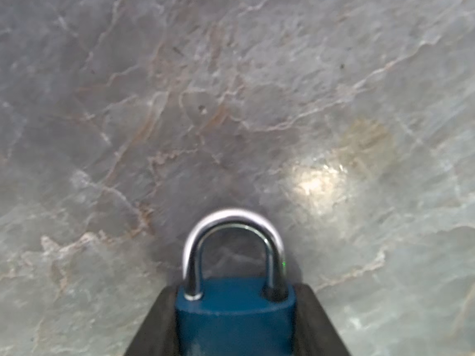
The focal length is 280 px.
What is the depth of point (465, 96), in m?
0.082
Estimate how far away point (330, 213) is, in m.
0.091
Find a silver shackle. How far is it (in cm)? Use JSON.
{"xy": [229, 217], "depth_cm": 8.9}
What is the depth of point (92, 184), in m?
0.087
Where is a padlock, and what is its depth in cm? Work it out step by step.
Location: (234, 314)
Edges: (176, 303), (295, 303)
Apparent span = 295 - 176 = 119 px
Real span: about 3.6 cm
Depth = focal length * real span / apparent span = 280 * 3.6 / 119 = 8.5 cm
